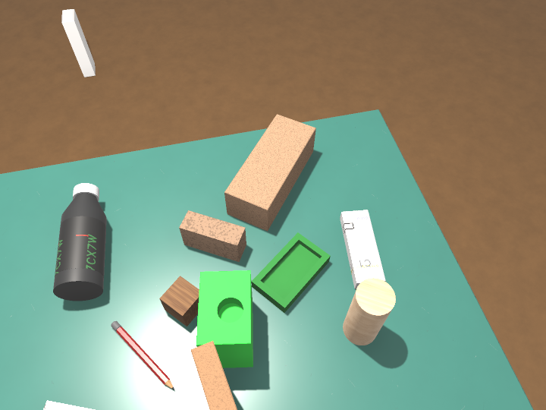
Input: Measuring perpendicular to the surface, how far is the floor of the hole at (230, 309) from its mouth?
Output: 1.4cm
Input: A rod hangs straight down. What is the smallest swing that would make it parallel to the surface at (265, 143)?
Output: 90 deg
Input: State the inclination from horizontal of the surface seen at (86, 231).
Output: 26 deg
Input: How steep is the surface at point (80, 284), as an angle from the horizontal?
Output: 88 deg
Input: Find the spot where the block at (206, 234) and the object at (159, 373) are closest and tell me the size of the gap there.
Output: 11.5cm
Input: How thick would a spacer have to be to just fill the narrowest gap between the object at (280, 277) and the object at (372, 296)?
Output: 5.5cm
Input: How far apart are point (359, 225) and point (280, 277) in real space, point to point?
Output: 11.5cm
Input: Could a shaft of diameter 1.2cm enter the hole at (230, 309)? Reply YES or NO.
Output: YES
